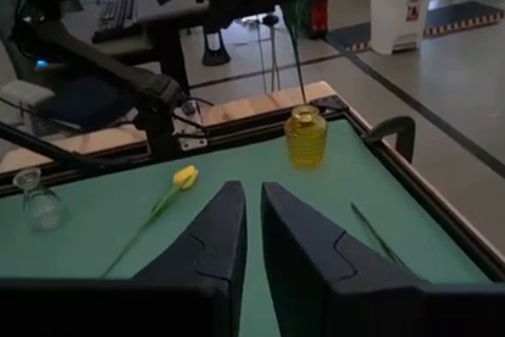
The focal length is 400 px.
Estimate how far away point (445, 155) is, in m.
1.984
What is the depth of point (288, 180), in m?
0.676
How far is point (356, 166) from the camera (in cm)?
67.8
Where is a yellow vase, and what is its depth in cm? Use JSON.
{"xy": [304, 127], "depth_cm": 66.7}
